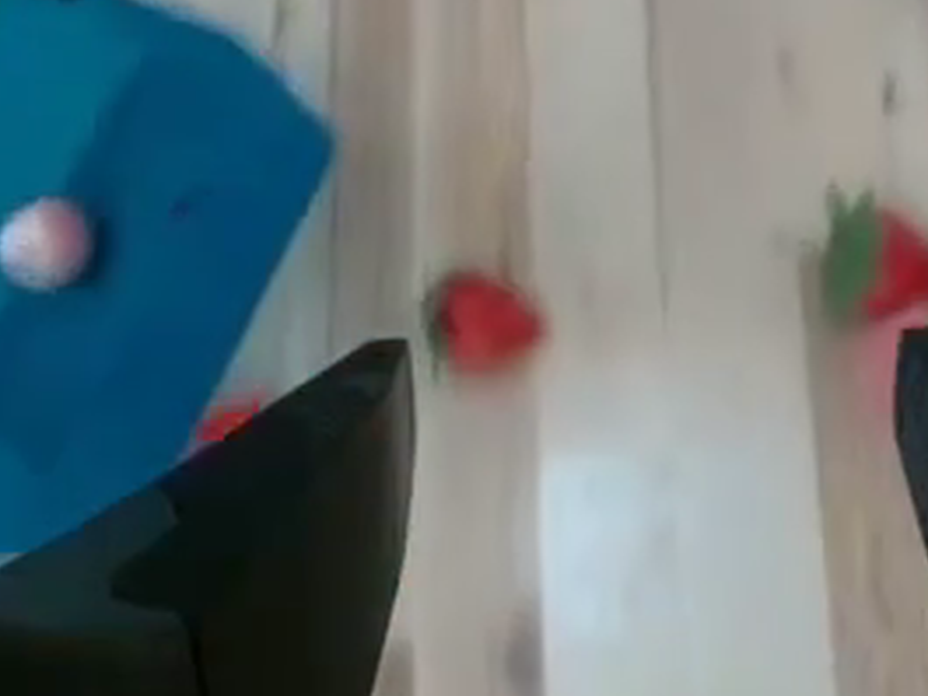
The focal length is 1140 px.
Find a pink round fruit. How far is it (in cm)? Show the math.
Position in the image: (47, 243)
Endpoints: (45, 201), (45, 288)
Size in the image = 288 − 201 = 87 px
Actual size ≈ 3.3 cm
Distance = focal length × actual size / size in the image = 1140 × 3.3 / 87 = 43.2 cm
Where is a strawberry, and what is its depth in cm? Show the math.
Position in the image: (481, 320)
Endpoints: (438, 282), (517, 361)
Size in the image = √((517 − 438)² + (361 − 282)²) = 112 px
Actual size ≈ 3.7 cm
Distance = focal length × actual size / size in the image = 1140 × 3.7 / 112 = 37.7 cm
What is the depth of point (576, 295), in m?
0.377
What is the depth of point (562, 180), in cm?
39.0
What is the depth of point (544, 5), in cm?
41.0
